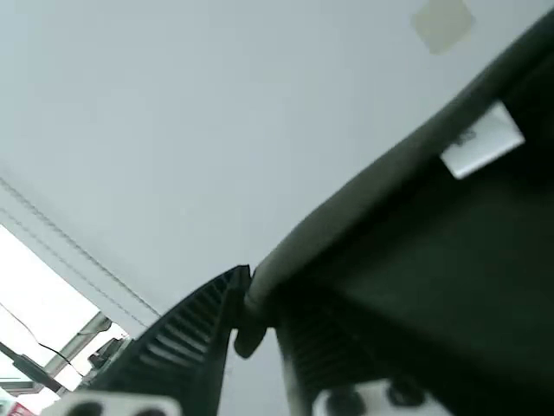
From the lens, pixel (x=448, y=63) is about 34.5 cm away.
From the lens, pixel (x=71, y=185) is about 43.3 cm away.
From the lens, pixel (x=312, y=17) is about 34.6 cm away.
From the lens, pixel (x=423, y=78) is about 35.3 cm away.
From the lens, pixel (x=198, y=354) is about 9.1 cm away.
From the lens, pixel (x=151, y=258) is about 45.9 cm away.
